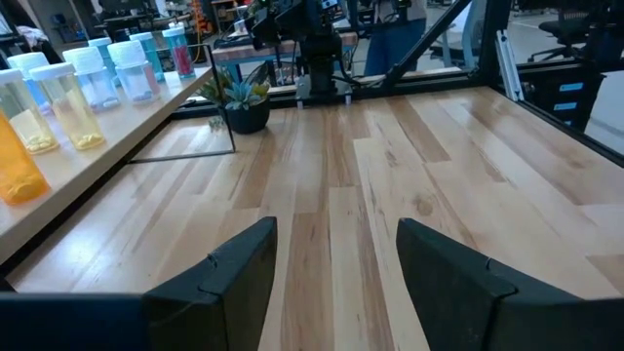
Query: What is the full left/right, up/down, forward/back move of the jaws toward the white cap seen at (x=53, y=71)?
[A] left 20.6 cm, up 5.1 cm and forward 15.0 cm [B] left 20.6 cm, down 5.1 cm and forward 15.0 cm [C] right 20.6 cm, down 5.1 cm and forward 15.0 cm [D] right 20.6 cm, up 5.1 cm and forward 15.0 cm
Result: [A]
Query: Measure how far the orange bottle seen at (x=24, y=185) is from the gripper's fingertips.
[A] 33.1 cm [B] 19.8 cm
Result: [B]
